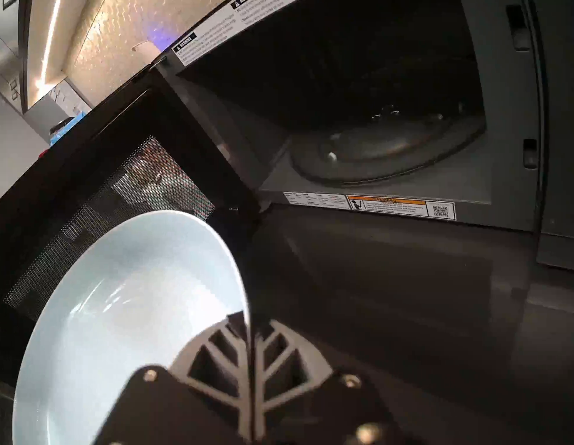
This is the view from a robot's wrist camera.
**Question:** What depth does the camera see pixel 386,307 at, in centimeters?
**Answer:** About 30.5 centimeters.

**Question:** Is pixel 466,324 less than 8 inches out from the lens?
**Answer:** No.

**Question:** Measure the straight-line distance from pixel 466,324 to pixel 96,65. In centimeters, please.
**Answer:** About 163.9 centimeters.

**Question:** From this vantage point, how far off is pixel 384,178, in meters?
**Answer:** About 0.364 meters.

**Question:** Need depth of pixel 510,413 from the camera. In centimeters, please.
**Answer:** About 18.8 centimeters.

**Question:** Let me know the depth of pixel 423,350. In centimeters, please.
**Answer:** About 25.8 centimeters.

